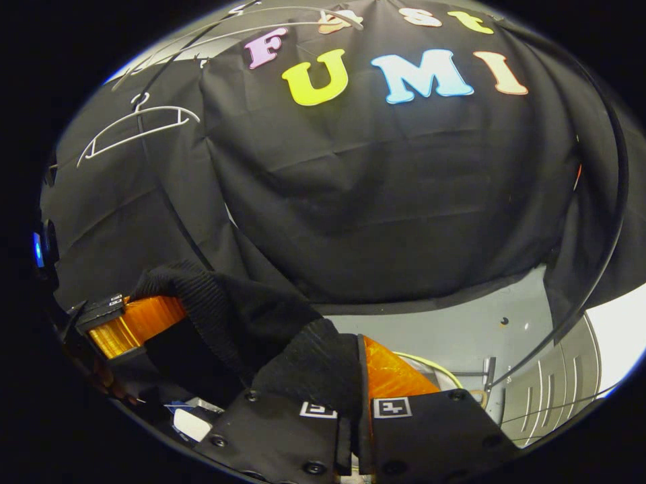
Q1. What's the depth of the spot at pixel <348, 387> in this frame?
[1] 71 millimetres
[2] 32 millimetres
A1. [1] 71 millimetres

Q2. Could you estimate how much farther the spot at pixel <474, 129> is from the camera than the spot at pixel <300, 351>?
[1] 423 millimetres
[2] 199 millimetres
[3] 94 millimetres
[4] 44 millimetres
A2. [1] 423 millimetres

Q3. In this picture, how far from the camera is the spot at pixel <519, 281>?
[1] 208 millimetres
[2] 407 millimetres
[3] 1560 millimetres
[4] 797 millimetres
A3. [4] 797 millimetres

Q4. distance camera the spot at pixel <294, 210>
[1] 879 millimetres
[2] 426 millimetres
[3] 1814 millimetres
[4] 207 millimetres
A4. [1] 879 millimetres

